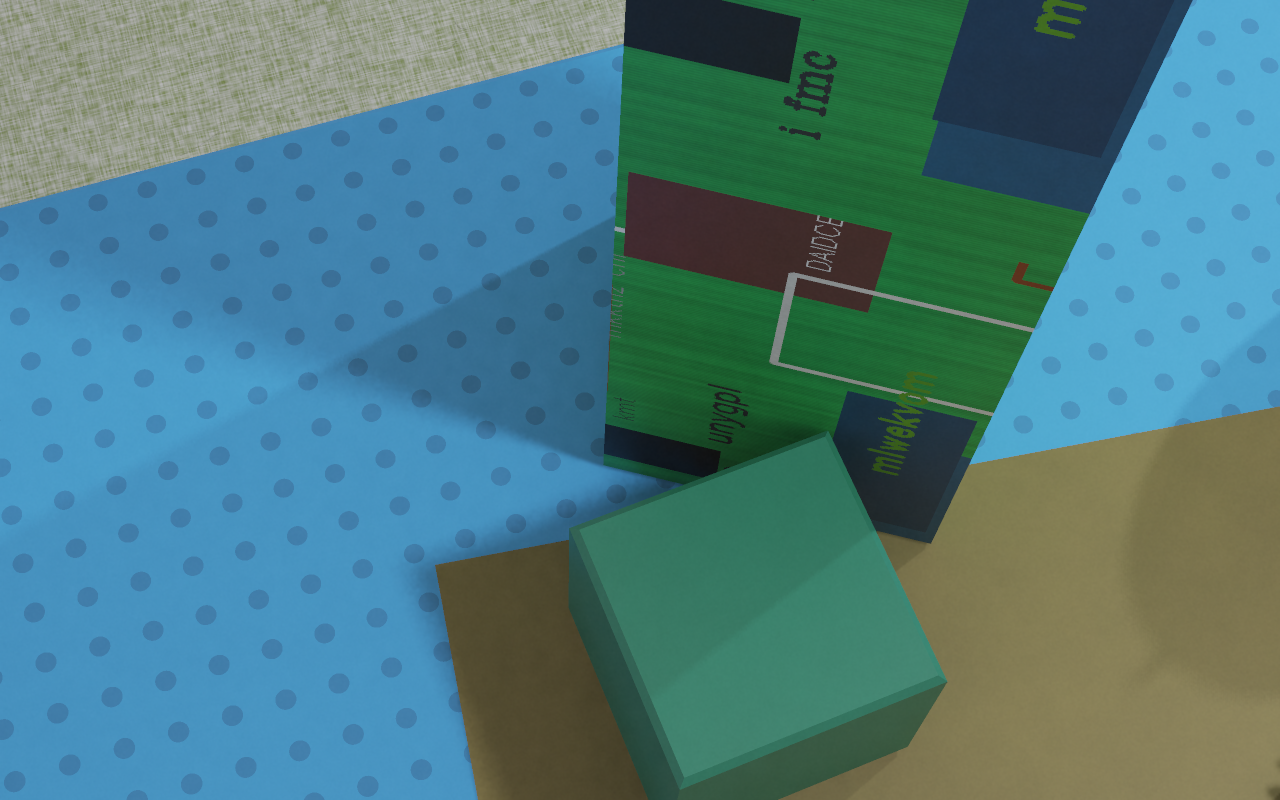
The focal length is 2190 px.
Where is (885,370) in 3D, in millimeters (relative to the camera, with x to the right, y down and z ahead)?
(43, -5, 384)

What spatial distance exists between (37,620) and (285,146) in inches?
4.65

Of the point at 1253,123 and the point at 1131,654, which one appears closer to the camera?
the point at 1131,654

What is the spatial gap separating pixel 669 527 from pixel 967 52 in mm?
137

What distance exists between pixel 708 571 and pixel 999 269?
89 millimetres

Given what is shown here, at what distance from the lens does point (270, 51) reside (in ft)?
4.346

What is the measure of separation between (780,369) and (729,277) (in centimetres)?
3.4

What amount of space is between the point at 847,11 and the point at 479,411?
0.196 meters

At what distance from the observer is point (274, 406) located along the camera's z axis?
1.524 feet

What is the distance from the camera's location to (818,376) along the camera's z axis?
394mm

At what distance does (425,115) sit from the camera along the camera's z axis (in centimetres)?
49.3

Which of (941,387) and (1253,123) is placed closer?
(941,387)

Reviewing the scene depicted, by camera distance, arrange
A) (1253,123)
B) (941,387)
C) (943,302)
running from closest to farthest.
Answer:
(943,302), (941,387), (1253,123)

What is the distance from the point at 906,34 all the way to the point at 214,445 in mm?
220

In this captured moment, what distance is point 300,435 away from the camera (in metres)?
0.462

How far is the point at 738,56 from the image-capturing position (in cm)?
30.3

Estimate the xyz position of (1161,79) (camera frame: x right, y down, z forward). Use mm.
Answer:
(119, -73, 502)

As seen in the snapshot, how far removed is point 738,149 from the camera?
326 mm

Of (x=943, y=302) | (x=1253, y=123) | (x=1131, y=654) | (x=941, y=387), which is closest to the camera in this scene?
(x=943, y=302)

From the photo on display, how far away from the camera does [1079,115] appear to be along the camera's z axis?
296 millimetres

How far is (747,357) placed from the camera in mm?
393

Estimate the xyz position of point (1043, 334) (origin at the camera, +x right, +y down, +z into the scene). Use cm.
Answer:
(8.8, -1.4, 47.7)
